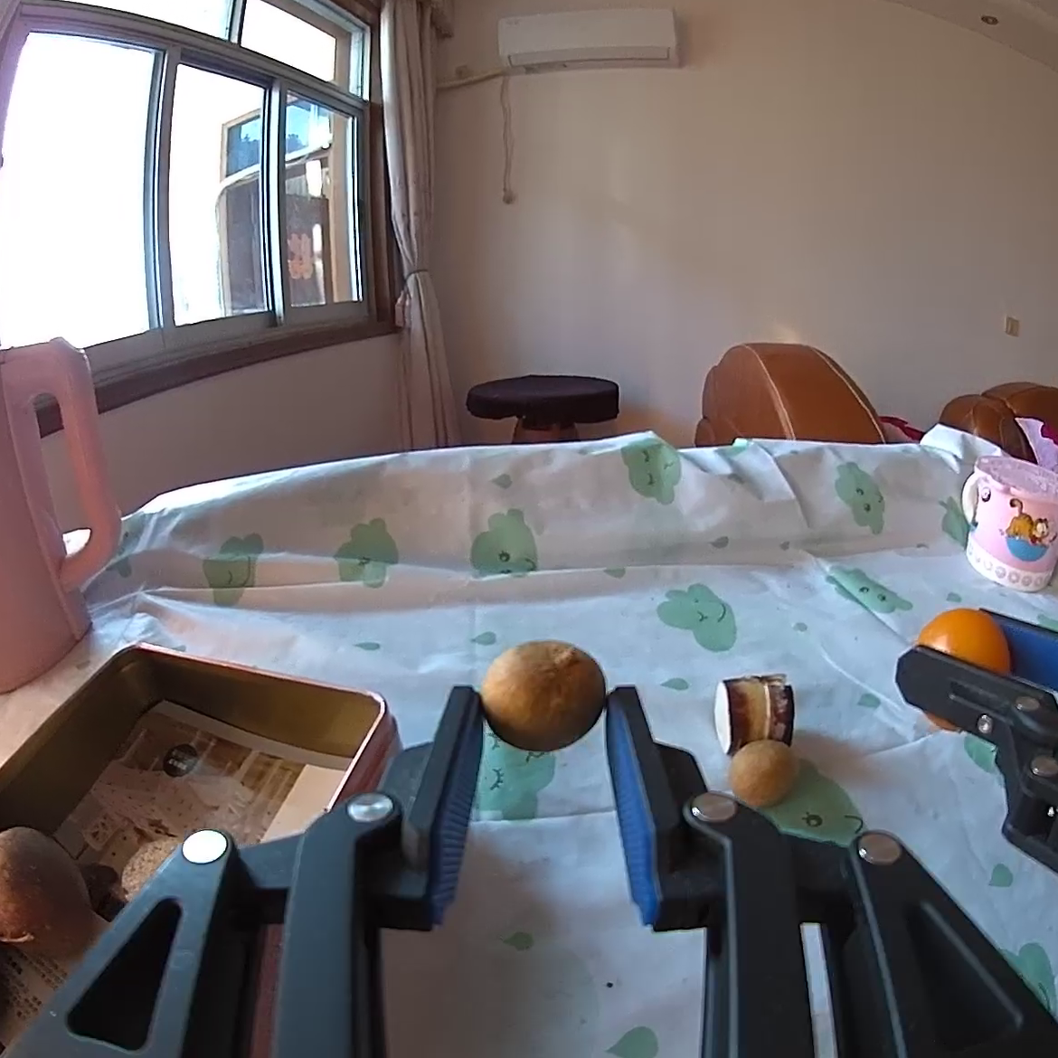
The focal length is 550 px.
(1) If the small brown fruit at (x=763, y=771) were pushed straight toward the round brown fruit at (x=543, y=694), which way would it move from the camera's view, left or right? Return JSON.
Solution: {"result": "left"}
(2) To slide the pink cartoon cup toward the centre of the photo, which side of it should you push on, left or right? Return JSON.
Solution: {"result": "right"}
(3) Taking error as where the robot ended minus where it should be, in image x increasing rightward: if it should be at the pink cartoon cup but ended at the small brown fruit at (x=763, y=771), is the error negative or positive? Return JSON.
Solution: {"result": "negative"}
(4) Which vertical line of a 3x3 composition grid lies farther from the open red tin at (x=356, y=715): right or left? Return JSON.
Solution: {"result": "right"}
